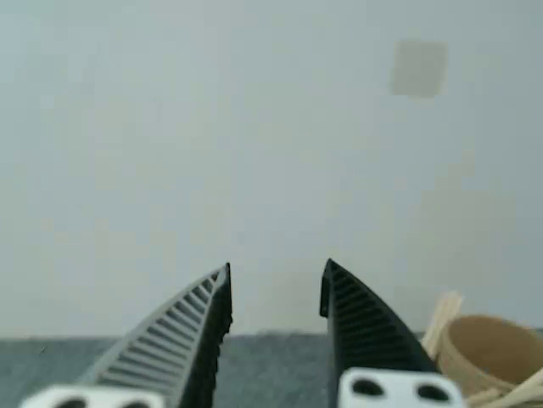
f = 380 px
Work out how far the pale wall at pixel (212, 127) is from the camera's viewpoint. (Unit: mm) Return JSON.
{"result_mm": 438}
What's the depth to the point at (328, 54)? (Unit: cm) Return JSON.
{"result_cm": 40.4}
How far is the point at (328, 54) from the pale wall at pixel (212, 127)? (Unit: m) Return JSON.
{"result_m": 0.149}
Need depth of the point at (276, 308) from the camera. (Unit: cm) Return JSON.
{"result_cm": 55.7}
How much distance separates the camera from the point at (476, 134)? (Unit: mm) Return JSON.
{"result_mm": 443}
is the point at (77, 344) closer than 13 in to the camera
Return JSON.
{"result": false}
